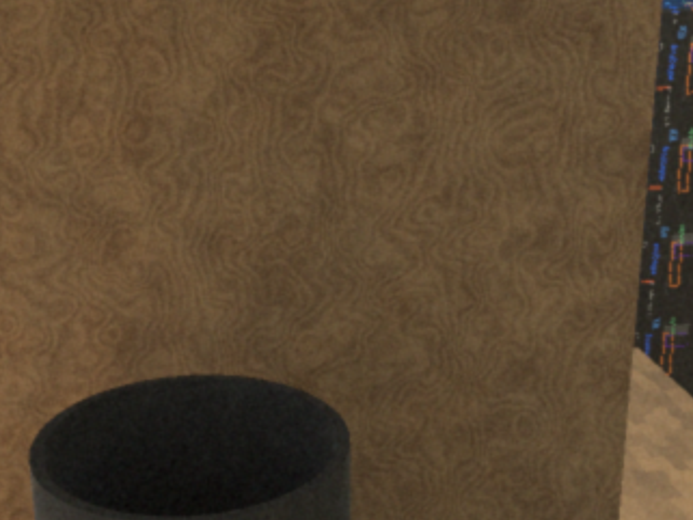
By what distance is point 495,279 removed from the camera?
0.393 metres

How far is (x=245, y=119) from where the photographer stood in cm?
35.6

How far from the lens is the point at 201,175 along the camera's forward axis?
0.358 m

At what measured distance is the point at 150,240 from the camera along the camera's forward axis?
0.360 meters

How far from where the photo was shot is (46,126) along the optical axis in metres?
0.342

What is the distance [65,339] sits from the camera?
1.189 ft

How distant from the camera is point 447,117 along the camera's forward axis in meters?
0.371

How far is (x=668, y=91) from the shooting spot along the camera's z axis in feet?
5.694
